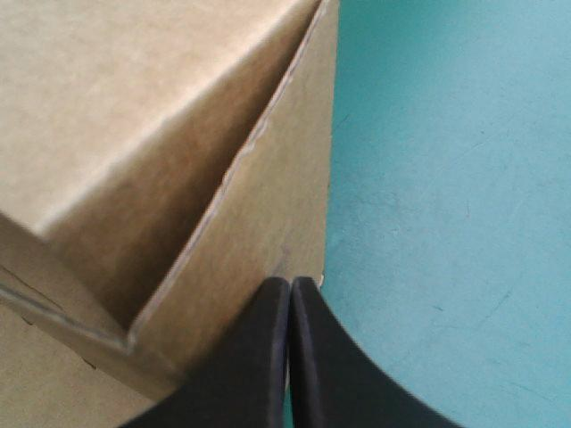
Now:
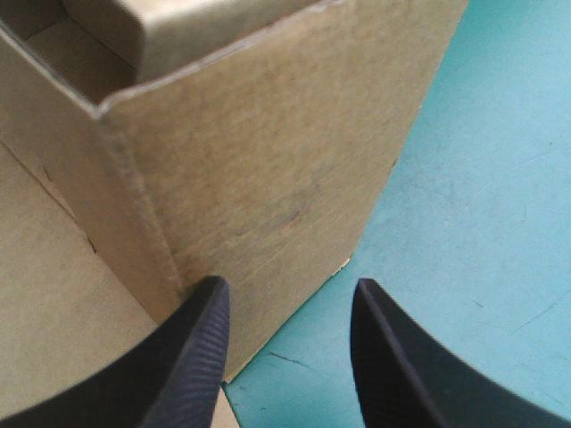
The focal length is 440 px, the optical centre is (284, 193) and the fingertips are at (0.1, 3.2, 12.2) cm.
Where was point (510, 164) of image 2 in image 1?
[447, 161]
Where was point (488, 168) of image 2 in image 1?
[427, 170]
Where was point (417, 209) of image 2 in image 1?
[367, 225]
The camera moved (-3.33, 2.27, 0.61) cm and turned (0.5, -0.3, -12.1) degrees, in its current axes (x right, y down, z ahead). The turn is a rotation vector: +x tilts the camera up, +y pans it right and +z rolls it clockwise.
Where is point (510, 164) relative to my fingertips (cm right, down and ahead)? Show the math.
In image 1: (447, 161)
Lens distortion: small
Without the rotation = (447, 161) rotated by (-0.5, 0.3, 12.1) degrees = (452, 200)
Disparity in x = 452 − 510 = -58 px
Pixels from centre = 452 − 284 = 168 px
Depth = (focal length × move right − pixels from centre × move ahead) / disparity = (440 × (-3.33) − 168 × 0.61) / (-58) = (-1465.2 − 102.48) / (-58) = -1567.68 / (-58) = 27.0 cm
Right of the camera = (x − centre x) × depth / focal length = (510 − 284) × 27.0 / 440 = 13.9 cm
Down from the camera = (y − centre y) × depth / focal length = (164 − 193) × 27.0 / 440 = -1.8 cm
Offset = (right, down, depth) − fingertips = (13.9, -1.8, 27.0) − (0.1, 3.2, 12.2) = (13.8, -5.0, 14.8) cm
If I closed now, would that point be between the fingertips? no
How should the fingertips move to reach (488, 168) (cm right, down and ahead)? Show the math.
In image 1: (427, 170)
Lens distortion: small
Without the rotation = (427, 170) rotated by (-0.5, 0.3, 12.1) degrees = (431, 205)
Disparity in x = 431 − 488 = -57 px
Pixels from centre = 431 − 284 = 147 px
Depth = (focal length × move right − pixels from centre × move ahead) / disparity = (440 × (-3.33) − 147 × 0.61) / (-57) = (-1465.2 − 89.67) / (-57) = -1554.87 / (-57) = 27.3 cm
Right of the camera = (x − centre x) × depth / focal length = (488 − 284) × 27.3 / 440 = 12.7 cm
Down from the camera = (y − centre y) × depth / focal length = (168 − 193) × 27.3 / 440 = -1.6 cm
Offset = (right, down, depth) − fingertips = (12.7, -1.6, 27.3) − (0.1, 3.2, 12.2) = (12.6, -4.8, 15.1) cm
If I closed now, would that point be between the fingertips? no
